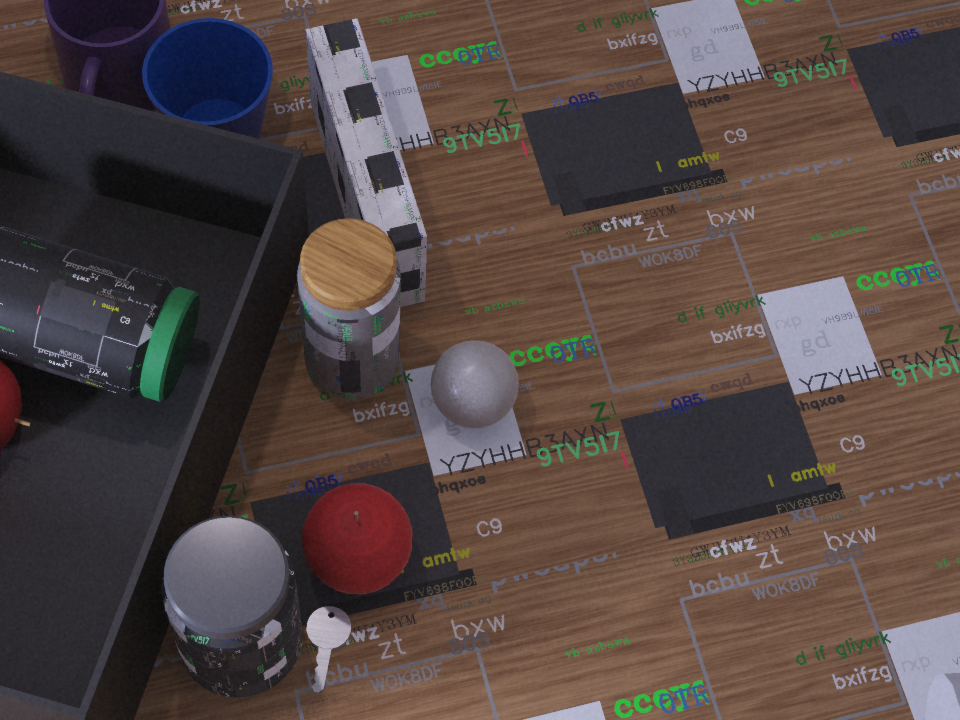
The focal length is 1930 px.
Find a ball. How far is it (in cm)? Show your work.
Pixel: (474, 384)
Edges: (431, 384), (518, 384)
Span in the image = 518 - 431 = 87 px
Physical span ≈ 5.5 cm
Distance from the camera = focal length × physical span / span in the image = 1930 × 5.5 / 87 = 122.0 cm
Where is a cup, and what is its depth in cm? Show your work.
Pixel: (210, 75)
Edges: (146, 54), (269, 86)
Span in the image = √((269 - 146)² + (86 - 54)²) = 127 px
Physical span ≈ 8.5 cm
Distance from the camera = focal length × physical span / span in the image = 1930 × 8.5 / 127 = 129.2 cm
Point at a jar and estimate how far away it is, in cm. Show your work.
Pixel: (350, 308)
Edges: (300, 308), (399, 308)
Span in the image = 399 - 300 = 99 px
Physical span ≈ 6.0 cm
Distance from the camera = focal length × physical span / span in the image = 1930 × 6.0 / 99 = 117.0 cm
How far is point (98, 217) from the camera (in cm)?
131.7
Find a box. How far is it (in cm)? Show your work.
Pixel: (364, 147)
Edges: (322, 26), (410, 304)
Span in the image = √((410 - 322)² + (304 - 26)²) = 292 px
Physical span ≈ 19.5 cm
Distance from the camera = focal length × physical span / span in the image = 1930 × 19.5 / 292 = 128.9 cm
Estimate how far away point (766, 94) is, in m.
1.390
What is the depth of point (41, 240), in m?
1.210
